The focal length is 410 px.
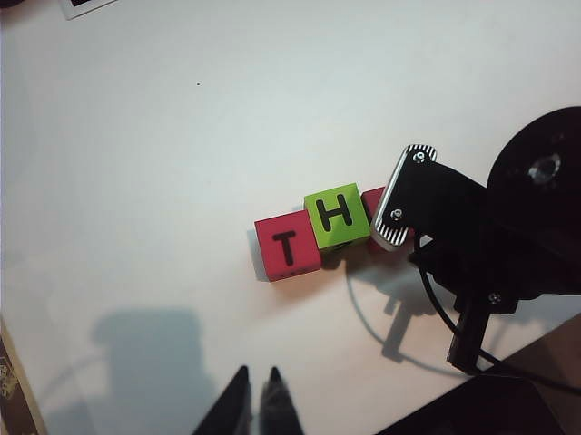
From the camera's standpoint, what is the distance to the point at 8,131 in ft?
1.483

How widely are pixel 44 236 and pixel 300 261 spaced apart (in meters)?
0.267

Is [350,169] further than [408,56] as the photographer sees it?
No

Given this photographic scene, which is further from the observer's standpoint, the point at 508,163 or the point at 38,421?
the point at 38,421

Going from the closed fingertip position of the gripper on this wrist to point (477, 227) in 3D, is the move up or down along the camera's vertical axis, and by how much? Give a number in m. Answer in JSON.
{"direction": "up", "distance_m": 0.033}

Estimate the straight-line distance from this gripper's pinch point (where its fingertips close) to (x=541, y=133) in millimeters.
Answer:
180

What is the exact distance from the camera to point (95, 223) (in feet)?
1.392

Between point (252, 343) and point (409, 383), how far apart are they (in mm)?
150

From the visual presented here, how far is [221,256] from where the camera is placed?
1.359 ft

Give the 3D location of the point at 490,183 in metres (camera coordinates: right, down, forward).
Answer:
(0.101, -0.018, 0.218)

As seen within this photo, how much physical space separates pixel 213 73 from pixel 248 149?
0.333 feet

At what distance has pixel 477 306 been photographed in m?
0.277

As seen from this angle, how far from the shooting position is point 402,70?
18.38 inches

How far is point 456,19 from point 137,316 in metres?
0.480

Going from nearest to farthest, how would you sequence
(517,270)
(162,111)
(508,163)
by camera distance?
(508,163)
(517,270)
(162,111)

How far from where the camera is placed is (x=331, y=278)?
407 millimetres

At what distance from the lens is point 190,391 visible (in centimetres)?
38.2

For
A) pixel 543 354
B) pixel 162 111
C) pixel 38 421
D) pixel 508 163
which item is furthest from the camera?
pixel 543 354

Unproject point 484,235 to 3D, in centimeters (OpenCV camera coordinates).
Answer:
(11.9, 1.1, 26.4)

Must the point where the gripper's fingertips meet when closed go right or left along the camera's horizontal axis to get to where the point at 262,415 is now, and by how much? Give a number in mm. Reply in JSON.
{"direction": "left", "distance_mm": 23}

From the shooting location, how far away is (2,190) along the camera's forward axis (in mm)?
434

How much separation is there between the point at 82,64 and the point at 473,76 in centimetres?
44.3

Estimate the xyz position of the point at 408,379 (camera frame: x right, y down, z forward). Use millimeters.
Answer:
(102, 149, 382)

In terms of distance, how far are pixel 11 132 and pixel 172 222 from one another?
21.1 cm

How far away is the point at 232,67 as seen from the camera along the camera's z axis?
47.0 centimetres

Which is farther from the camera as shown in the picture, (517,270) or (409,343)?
(409,343)

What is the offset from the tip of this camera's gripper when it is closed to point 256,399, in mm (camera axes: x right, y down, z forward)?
(-29, 128, 285)
